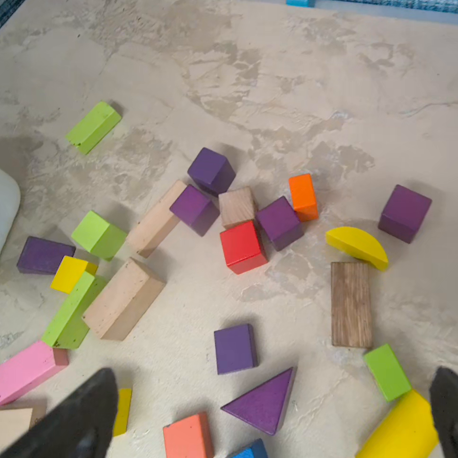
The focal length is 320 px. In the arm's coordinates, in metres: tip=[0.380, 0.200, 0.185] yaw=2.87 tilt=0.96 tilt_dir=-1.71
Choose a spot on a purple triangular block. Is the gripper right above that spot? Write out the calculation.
Purple triangular block: at (259, 407)
Going straight down, the gripper lands at: (317, 392)
Gap right in the image: about -0.038 m
Gap up in the image: about -0.009 m
Image right, in the arm's axes = (cos(yaw), sin(yaw)) = (cos(2.87), sin(2.87)) = (-0.963, 0.268)
Image up, in the arm's axes = (-sin(yaw), cos(yaw)) = (-0.268, -0.963)
Move = gap right * image right + gap up * image up = -0.038 * (-0.963, 0.268) + (-0.009) * (-0.268, -0.963) = (0.039, -0.002) m
Goal = tip + move = (0.380, 0.200) + (0.039, -0.002) = (0.419, 0.198) m
Distance to move = sqrt(0.039^2 + (-0.002)^2) = 0.039 m
Lined up (within 0.02 m)? 0.039 >= 0.02, so no
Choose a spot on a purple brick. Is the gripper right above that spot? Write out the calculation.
Purple brick: at (212, 172)
Going straight down, the gripper lands at: (317, 392)
Gap right in the image: about -0.086 m
Gap up in the image: about 0.169 m
Image right, in the arm's axes = (cos(yaw), sin(yaw)) = (cos(2.87), sin(2.87)) = (-0.963, 0.268)
Image up, in the arm's axes = (-sin(yaw), cos(yaw)) = (-0.268, -0.963)
Move = gap right * image right + gap up * image up = -0.086 * (-0.963, 0.268) + 0.169 * (-0.268, -0.963) = (0.038, -0.186) m
Goal = tip + move = (0.380, 0.200) + (0.038, -0.186) = (0.418, 0.014) m
Distance to move = sqrt(0.038^2 + (-0.186)^2) = 0.190 m
Lined up (within 0.02 m)? 0.190 >= 0.02, so no
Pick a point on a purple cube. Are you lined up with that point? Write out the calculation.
Purple cube: at (408, 206)
Going straight down, the gripper lands at: (317, 392)
Gap right in the image: about 0.081 m
Gap up in the image: about 0.121 m
Image right, in the arm's axes = (cos(yaw), sin(yaw)) = (cos(2.87), sin(2.87)) = (-0.963, 0.268)
Image up, in the arm's axes = (-sin(yaw), cos(yaw)) = (-0.268, -0.963)
Move = gap right * image right + gap up * image up = 0.081 * (-0.963, 0.268) + 0.121 * (-0.268, -0.963) = (-0.110, -0.095) m
Goal = tip + move = (0.380, 0.200) + (-0.110, -0.095) = (0.270, 0.105) m
Distance to move = sqrt((-0.110)^2 + (-0.095)^2) = 0.145 m
Lined up (within 0.02 m)? 0.145 >= 0.02, so no
